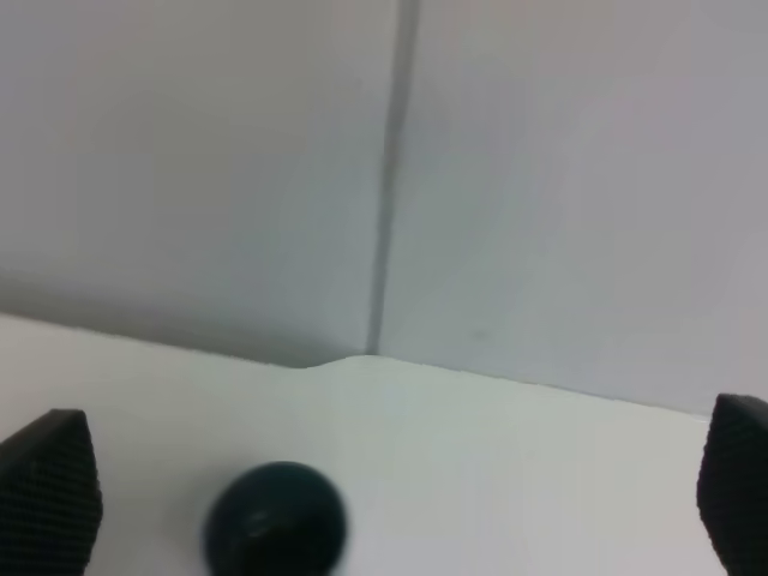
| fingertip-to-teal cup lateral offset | 54 mm left |
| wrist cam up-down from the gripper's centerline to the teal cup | 185 mm down |
